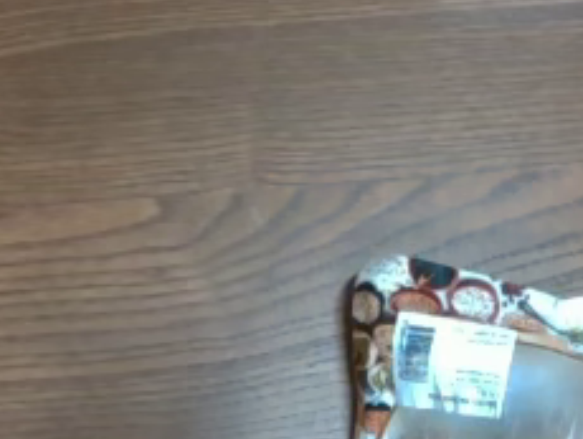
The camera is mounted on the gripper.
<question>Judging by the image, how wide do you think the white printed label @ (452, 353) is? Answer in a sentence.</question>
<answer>For the white printed label @ (452, 353), the width is 4.6 cm.</answer>
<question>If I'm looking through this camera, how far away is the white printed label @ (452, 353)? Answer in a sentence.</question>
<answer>Along the camera's viewing axis, the white printed label @ (452, 353) is 32.5 cm out.</answer>
